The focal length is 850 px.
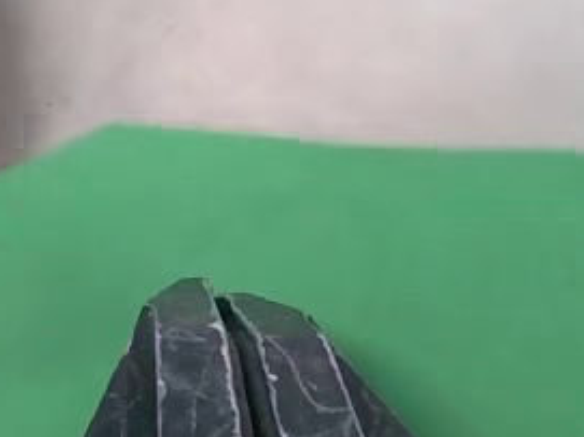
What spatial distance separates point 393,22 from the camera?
13.8cm

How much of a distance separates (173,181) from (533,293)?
5.2 centimetres

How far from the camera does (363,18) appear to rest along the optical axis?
0.458 feet

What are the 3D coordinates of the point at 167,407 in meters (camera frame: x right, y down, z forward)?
(-0.010, 0.015, 0.068)

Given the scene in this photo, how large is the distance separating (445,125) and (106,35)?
6.1cm

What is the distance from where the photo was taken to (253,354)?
0.08 m

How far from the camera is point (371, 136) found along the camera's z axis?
126 mm

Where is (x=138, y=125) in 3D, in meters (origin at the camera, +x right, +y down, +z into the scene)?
(-0.025, -0.015, 0.133)

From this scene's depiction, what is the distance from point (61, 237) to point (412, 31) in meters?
0.06

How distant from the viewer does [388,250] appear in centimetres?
11.3

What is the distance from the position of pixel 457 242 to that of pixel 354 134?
0.02m

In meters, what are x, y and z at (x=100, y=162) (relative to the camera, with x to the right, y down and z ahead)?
(-0.030, -0.009, 0.129)

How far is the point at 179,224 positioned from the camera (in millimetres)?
117

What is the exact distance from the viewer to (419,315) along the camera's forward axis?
105 millimetres

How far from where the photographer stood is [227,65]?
0.454ft

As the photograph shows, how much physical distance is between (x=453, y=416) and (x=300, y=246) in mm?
29

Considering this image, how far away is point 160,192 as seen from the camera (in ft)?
0.41
